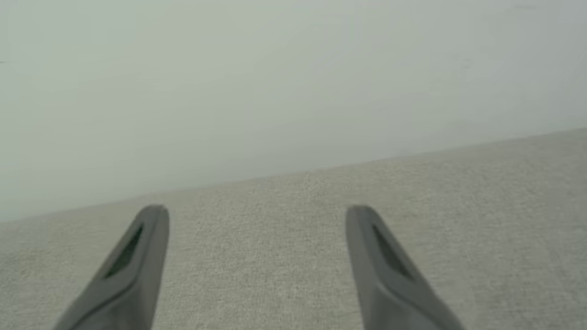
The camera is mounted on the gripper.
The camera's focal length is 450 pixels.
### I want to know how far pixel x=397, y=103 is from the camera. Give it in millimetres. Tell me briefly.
In this image, the depth of pixel x=397, y=103 is roughly 586 mm.

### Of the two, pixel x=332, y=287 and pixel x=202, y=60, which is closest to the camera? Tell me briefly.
Between pixel x=202, y=60 and pixel x=332, y=287, the nearer to the camera turns out to be pixel x=332, y=287.

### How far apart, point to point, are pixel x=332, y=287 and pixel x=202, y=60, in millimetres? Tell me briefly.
Measured point to point, pixel x=332, y=287 and pixel x=202, y=60 are 379 mm apart.

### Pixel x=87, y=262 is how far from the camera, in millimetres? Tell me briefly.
Looking through the camera, pixel x=87, y=262 is about 377 mm away.

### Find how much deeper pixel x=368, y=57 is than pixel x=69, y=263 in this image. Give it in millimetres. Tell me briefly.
Compared with pixel x=69, y=263, pixel x=368, y=57 is farther from the lens by 175 mm.

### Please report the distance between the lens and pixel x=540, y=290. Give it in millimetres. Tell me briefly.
Pixel x=540, y=290 is at a depth of 259 mm.

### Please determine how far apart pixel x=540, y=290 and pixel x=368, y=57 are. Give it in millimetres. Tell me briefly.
Pixel x=540, y=290 and pixel x=368, y=57 sit about 364 mm from each other.

